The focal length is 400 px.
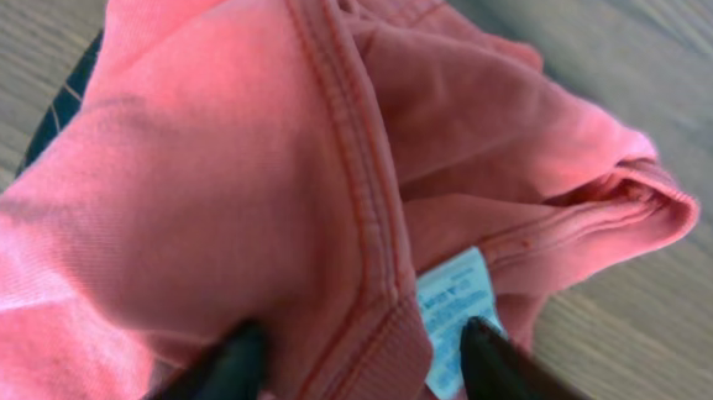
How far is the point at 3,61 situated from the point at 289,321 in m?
0.162

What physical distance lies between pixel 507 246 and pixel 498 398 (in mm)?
66

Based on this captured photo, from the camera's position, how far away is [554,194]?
13.8cm

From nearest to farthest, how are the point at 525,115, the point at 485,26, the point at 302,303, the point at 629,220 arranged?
the point at 302,303
the point at 525,115
the point at 629,220
the point at 485,26

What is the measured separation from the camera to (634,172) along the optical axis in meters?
0.138

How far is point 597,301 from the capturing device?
0.669 feet

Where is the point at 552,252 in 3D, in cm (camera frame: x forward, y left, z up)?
(13.8, -6.8, -1.8)

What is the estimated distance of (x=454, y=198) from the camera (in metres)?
0.125

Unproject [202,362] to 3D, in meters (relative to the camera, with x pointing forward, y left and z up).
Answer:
(0.071, 0.027, -0.028)

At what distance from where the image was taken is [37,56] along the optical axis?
0.522 ft

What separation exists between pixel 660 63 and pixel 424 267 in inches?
7.65

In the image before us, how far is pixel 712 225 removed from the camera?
0.709ft

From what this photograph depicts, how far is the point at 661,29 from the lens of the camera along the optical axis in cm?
21.0

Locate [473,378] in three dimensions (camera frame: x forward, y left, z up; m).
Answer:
(0.083, -0.024, -0.037)

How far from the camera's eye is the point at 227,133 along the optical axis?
0.299 ft

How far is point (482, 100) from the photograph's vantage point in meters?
0.113

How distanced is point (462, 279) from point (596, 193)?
0.066m

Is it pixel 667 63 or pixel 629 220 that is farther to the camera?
pixel 667 63

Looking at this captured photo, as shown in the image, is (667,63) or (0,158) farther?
(667,63)

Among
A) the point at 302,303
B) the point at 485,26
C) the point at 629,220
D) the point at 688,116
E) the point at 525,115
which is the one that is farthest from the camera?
the point at 688,116

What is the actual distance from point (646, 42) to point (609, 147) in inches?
4.83

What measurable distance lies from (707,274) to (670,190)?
0.395 feet

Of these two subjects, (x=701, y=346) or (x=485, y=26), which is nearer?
(x=485, y=26)
